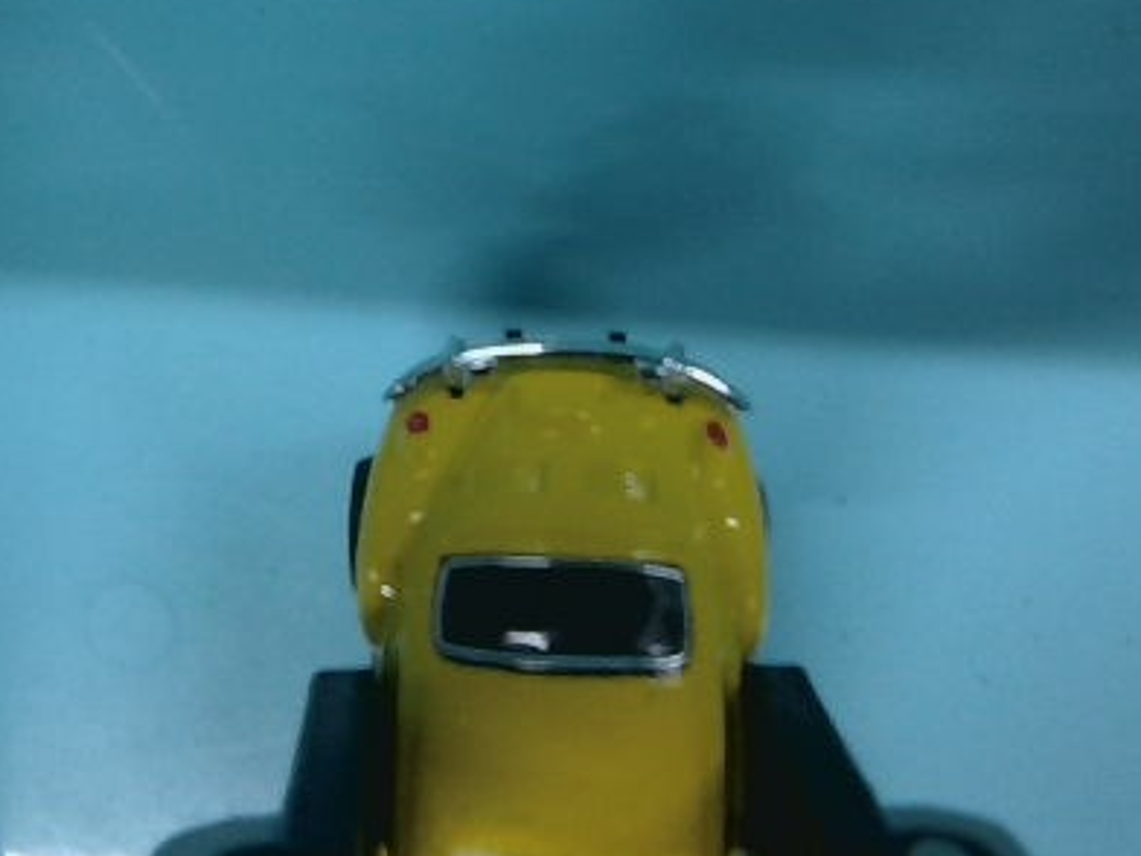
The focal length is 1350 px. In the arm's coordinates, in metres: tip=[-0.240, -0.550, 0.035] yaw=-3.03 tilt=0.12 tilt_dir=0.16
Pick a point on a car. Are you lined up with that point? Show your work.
Car: pixel (563, 639)
Spot straight below the gripper: (559, 756)
Error right in the image ≈ 0.002 m
Error up in the image ≈ 0.023 m
Image right, in the arm's axes = (cos(yaw), sin(yaw)) = (cos(-3.03), sin(-3.03)) = (-0.994, -0.111)
Image up, in the arm's axes = (-sin(yaw), cos(yaw)) = (0.111, -0.994)
Move = error right · image right + error up · image up = 0.002 · (-0.994, -0.111) + 0.023 · (0.111, -0.994) = (0.001, -0.023) m
Target = tip + move = (-0.240, -0.550) + (0.001, -0.023) = (-0.239, -0.573) m
Distance to move = √(0.001² + (-0.023)²) = 0.023 m
Lined up (within 0.02 m)? 0.023 ≥ 0.02, so no
